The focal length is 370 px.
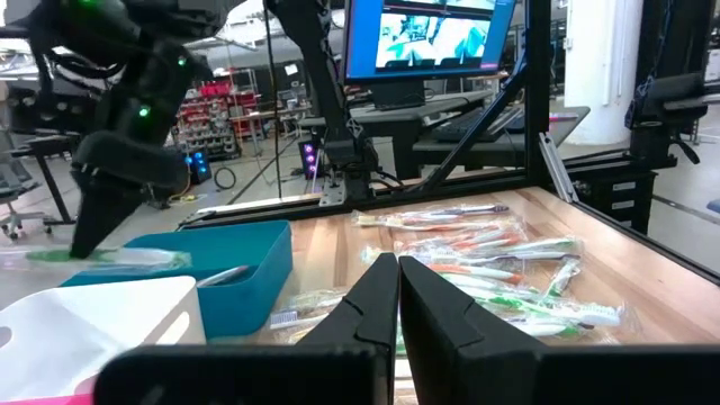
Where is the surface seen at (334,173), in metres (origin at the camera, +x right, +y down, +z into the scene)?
(-0.061, -0.068, 0.775)

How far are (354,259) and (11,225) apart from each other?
432.6cm

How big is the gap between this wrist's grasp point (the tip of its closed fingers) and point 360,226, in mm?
528

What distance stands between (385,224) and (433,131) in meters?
0.923

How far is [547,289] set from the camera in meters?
0.416

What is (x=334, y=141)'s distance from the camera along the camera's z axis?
2.224 ft

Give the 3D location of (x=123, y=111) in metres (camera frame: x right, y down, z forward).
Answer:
(-0.204, -0.080, 0.306)

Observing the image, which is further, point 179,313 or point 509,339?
point 179,313

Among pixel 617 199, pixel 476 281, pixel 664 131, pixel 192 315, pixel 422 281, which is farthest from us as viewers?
pixel 617 199

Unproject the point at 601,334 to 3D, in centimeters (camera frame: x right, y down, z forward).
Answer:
(22.5, 12.2, 34.2)

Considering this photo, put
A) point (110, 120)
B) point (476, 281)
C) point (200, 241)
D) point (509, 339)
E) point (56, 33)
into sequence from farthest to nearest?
point (200, 241), point (476, 281), point (110, 120), point (56, 33), point (509, 339)

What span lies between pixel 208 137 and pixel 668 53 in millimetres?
4604

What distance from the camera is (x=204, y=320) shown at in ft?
1.334

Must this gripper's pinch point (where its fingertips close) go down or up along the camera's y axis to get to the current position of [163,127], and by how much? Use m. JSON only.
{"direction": "up", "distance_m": 0.090}

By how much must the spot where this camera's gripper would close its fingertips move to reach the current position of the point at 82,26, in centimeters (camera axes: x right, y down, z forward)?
(-22.2, -15.5, 16.3)

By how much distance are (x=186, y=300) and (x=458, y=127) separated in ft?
3.839

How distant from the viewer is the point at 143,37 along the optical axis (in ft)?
1.032

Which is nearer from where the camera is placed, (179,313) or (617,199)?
(179,313)

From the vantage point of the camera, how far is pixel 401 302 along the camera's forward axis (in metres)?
0.095

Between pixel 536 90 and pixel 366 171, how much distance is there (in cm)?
40.3

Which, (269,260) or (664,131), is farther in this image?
(664,131)

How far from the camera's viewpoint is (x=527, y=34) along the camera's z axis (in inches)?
27.94

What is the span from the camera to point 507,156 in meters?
1.071

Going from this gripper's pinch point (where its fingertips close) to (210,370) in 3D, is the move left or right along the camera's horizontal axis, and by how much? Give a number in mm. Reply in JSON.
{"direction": "left", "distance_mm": 25}

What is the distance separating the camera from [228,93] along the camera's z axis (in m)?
4.437

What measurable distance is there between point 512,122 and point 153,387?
126.4 centimetres

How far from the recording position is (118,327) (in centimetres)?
40.5
